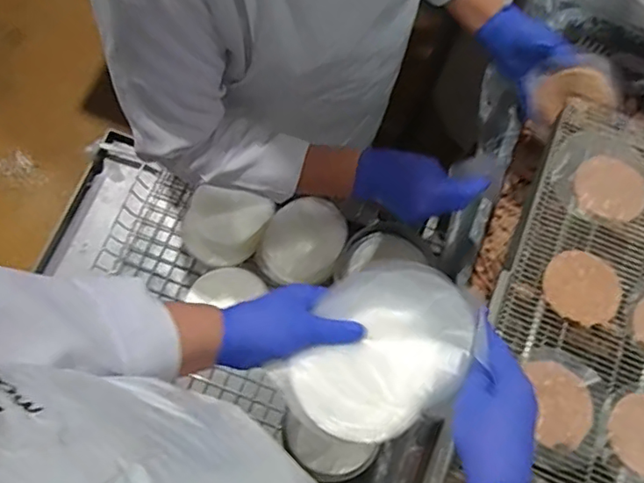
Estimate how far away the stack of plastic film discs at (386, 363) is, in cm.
49.7
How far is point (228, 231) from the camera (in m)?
0.877
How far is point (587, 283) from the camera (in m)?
0.634
